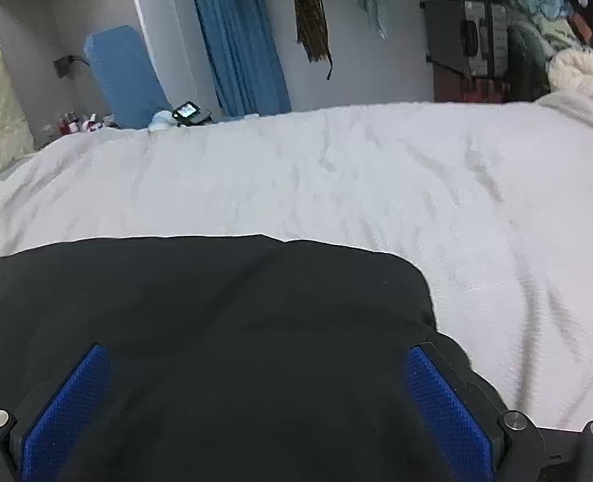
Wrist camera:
Query: the depth at the surface at (131, 194), in millimeters? No need to be exact.
Result: 631
Query: Tell me how far into the scene the surface at (193, 166) sits, measured from the camera. Give it in millimeters. No need to be exact.
Result: 686
Query: Tell me the distance from the viewpoint to the surface at (337, 187). Give it in millimeters. No need to be exact.
Result: 534
Query: Is the surface at (164, 206) more remote from the camera than the surface at (31, 125)? Answer yes or no.
Result: No.
Query: Give me the direct distance from the surface at (164, 206) to the surface at (392, 9). Give it in millimeters. No need to be exact.
Result: 2049
